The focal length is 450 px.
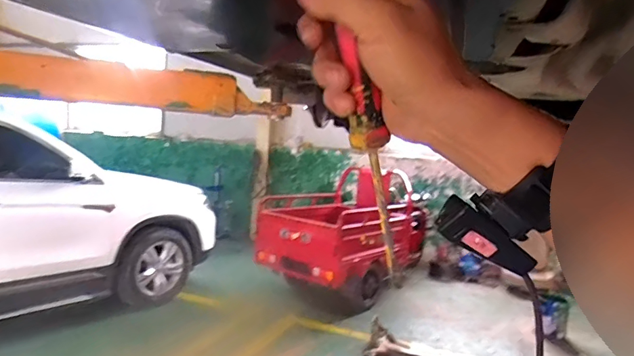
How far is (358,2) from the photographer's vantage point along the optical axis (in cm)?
25.8

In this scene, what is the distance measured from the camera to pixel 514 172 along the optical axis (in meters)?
0.279

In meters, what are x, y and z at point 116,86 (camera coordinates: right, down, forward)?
(-0.470, -0.216, 1.057)

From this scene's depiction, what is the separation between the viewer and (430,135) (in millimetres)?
287

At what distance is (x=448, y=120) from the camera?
10.77 inches

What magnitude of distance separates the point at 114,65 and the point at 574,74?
996mm

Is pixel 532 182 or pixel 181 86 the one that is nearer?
pixel 532 182

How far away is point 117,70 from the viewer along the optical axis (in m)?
1.054

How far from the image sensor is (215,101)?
112.4 cm

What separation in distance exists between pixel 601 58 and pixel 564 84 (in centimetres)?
20.1

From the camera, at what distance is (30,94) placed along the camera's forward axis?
100.0 cm

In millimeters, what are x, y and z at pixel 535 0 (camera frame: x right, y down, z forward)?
(241, -196, 497)

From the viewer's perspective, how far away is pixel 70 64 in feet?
3.327

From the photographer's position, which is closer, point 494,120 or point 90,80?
point 494,120

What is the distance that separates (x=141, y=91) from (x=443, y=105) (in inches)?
37.77

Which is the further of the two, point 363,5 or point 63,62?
point 63,62

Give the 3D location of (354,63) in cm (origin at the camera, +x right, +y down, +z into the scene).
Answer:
(2.4, -7.2, 28.5)

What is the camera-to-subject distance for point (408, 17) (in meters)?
0.259

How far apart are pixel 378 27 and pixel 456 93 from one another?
60 mm

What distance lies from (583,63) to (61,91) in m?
1.084

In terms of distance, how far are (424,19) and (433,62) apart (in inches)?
0.99
